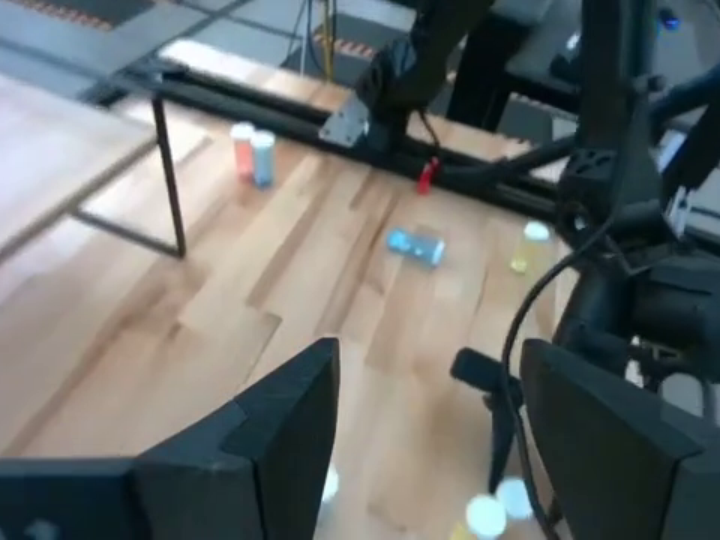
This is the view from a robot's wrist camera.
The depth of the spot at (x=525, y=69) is 812 mm.
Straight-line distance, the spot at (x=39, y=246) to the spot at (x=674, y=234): 574 mm.
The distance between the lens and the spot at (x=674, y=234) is 358 mm.
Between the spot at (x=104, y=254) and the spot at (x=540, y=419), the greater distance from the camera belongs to the spot at (x=104, y=254).
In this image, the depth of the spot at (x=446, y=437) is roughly 411 mm.
